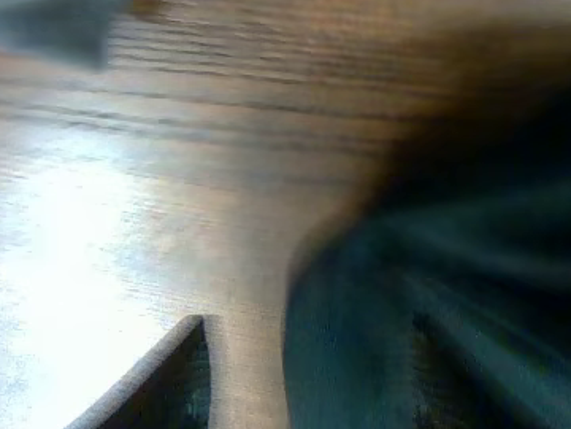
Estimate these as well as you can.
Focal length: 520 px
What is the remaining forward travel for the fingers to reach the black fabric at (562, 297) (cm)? 3.1
